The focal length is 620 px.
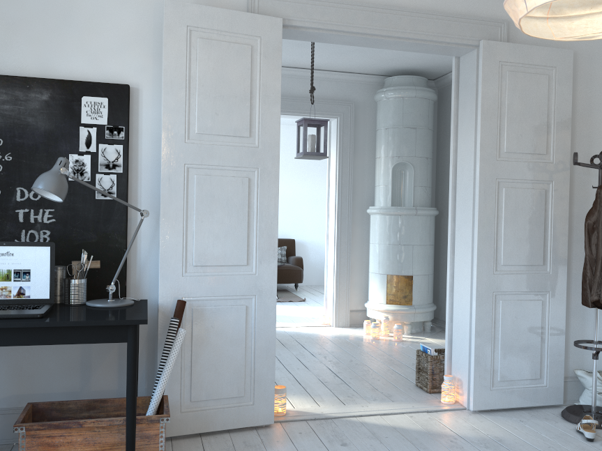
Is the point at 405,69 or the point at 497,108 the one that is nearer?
the point at 497,108

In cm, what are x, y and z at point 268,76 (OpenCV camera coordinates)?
(-18, -84, 351)

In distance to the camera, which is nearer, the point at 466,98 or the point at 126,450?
the point at 126,450

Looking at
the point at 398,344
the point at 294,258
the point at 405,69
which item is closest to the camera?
the point at 398,344

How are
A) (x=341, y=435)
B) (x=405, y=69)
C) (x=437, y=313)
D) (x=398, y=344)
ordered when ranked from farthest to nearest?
(x=437, y=313) → (x=405, y=69) → (x=398, y=344) → (x=341, y=435)

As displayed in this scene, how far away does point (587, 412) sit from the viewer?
3823mm

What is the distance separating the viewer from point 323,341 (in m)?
6.06

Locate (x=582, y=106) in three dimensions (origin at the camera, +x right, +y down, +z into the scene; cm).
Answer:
(189, -80, 411)

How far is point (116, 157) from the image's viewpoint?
3.35 meters

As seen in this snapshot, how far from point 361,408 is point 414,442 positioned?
1.91ft

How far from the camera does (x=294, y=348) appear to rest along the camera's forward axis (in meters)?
5.72

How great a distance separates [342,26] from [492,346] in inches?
86.2

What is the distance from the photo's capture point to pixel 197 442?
3.31m

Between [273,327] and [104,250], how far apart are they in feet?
3.36

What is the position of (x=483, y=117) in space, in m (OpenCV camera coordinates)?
(1.14, -0.68, 3.84)

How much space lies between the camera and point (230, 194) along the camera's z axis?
3.43 meters

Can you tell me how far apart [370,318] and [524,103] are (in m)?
3.54

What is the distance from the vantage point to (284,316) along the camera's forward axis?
750 cm

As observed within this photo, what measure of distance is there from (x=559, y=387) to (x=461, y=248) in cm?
111

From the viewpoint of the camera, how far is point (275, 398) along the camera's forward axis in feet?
12.2

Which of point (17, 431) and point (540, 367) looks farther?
point (540, 367)

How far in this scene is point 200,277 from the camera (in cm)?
338

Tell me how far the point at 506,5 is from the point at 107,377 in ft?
9.71
